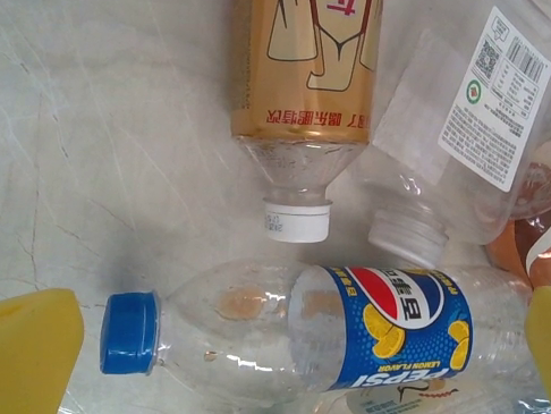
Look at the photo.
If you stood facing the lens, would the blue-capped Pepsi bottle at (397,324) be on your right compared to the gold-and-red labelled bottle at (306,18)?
no
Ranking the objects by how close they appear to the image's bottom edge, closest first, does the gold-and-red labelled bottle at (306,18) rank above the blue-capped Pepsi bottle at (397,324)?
no
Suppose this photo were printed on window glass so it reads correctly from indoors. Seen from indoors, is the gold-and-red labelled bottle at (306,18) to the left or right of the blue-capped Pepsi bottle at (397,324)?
left
